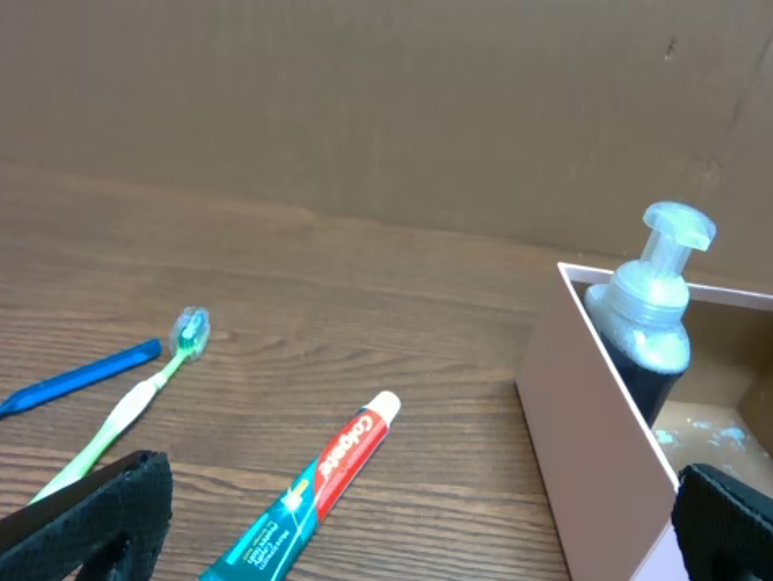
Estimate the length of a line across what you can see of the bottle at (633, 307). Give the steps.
True size ≈ 5.4 cm
Edges: (584, 298), (680, 317)
Apparent size = √((680 − 584)² + (317 − 298)²) = 98 px
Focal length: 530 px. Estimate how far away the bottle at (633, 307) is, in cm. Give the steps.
Depth = focal length × true size / apparent size = 530 × 5.4 / 98 = 29.2 cm
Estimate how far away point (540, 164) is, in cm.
57.8
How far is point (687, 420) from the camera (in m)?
0.391
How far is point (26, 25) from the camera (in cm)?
48.7
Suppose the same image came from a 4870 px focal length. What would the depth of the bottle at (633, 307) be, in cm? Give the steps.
Depth = focal length × true size / apparent size = 4870 × 5.4 / 98 = 268.3 cm
